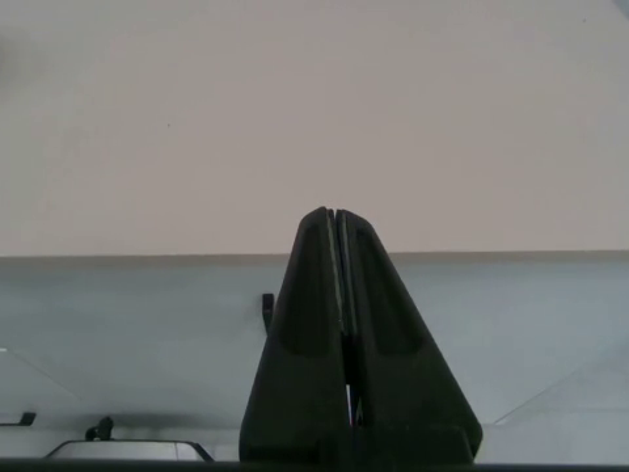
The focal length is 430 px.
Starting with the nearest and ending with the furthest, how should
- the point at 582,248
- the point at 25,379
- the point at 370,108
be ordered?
1. the point at 582,248
2. the point at 370,108
3. the point at 25,379

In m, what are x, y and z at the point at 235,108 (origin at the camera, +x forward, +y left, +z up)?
(0.438, 0.082, 0.131)

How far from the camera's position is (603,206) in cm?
36.7

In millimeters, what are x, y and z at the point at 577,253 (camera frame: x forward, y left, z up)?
(346, -210, -14)

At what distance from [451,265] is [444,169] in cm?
9.1

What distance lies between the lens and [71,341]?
0.502 m

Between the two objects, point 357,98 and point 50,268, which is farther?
point 357,98

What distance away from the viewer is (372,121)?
0.430 m

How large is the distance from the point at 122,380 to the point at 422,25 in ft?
2.162

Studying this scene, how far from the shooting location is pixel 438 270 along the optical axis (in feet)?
1.191

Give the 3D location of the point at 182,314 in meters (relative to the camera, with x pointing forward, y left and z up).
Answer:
(0.449, 0.140, -0.083)

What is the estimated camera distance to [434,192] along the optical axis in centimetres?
37.6

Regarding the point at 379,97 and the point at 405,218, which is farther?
the point at 379,97

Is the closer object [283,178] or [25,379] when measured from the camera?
[283,178]

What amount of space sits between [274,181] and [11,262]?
0.225 m

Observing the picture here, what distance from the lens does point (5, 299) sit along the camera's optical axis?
0.395 meters

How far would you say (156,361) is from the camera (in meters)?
0.571

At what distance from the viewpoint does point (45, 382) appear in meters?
0.647

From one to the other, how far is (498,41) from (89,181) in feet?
1.589

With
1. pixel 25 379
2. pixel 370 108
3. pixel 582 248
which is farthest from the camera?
pixel 25 379

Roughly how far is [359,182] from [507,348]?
29.8 centimetres

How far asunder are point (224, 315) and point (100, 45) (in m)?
0.355

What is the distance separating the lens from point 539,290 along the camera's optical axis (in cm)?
39.4
